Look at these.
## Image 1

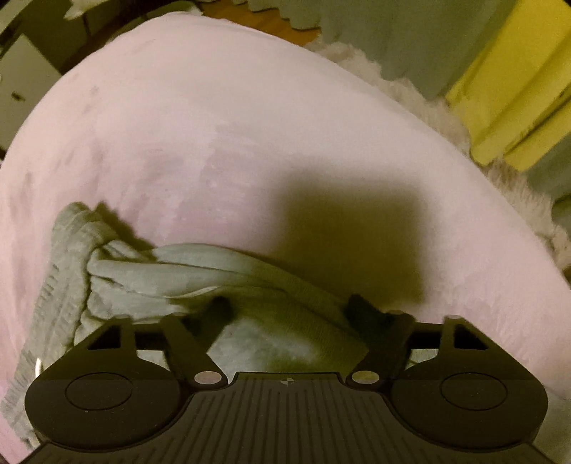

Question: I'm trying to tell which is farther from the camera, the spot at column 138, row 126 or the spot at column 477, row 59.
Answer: spot at column 477, row 59

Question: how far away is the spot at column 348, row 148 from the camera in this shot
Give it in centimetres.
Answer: 18.0

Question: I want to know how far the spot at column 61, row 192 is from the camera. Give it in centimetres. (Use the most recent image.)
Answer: 18.2

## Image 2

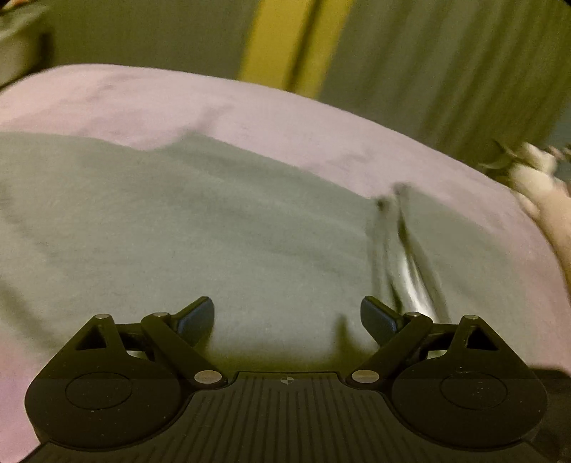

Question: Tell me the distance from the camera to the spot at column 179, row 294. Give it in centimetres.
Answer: 16.4

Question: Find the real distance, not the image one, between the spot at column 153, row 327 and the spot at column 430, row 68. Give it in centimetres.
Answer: 129.7

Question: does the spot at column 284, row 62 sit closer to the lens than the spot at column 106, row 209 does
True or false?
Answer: false

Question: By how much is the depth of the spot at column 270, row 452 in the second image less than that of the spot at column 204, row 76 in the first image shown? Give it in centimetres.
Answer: 15.5

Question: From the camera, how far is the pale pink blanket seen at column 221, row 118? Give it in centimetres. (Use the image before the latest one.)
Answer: 18.3

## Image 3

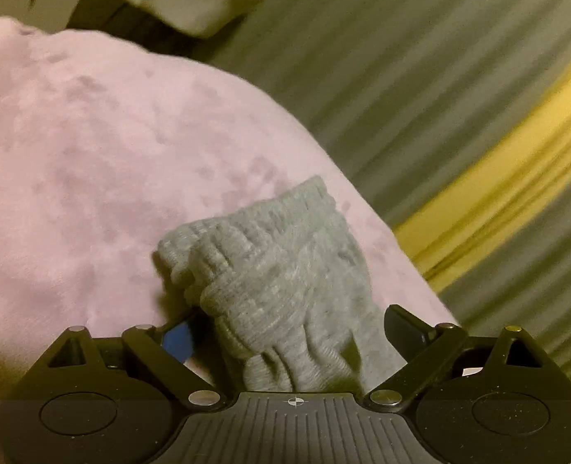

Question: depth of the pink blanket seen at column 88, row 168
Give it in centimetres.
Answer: 17.0

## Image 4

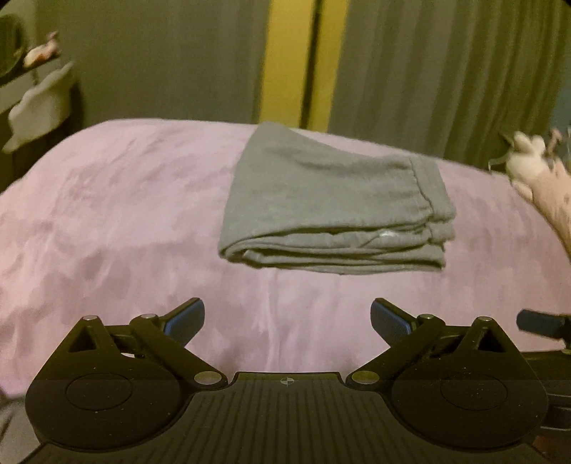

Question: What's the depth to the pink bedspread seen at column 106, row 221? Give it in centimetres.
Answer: 33.0

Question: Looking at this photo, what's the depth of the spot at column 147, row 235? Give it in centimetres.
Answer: 32.5

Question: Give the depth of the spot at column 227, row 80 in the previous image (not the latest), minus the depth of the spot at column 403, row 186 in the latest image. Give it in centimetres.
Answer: 8.0

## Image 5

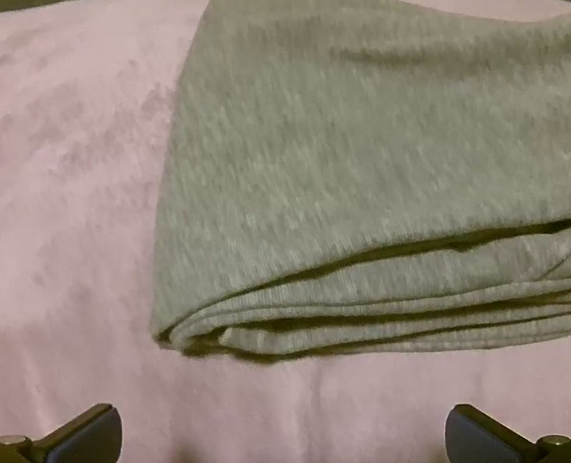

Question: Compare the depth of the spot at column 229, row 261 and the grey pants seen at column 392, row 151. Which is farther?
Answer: grey pants seen at column 392, row 151

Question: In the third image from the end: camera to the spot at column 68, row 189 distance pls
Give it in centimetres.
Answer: 15.0

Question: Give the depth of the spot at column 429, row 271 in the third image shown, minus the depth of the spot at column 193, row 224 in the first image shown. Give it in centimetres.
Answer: 92.4

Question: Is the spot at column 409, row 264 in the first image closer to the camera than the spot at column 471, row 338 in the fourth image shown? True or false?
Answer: false

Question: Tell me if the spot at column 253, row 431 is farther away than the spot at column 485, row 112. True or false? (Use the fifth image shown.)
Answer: false

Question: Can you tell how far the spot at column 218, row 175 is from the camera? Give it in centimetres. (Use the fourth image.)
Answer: 42.7

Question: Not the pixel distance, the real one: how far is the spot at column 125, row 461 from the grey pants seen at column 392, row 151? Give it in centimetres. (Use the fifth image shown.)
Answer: 18.8

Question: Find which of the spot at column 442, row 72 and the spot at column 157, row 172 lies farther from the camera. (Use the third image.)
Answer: spot at column 442, row 72

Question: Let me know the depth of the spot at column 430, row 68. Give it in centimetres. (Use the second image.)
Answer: 86.9

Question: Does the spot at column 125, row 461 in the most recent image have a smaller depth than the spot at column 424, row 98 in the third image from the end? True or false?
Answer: true

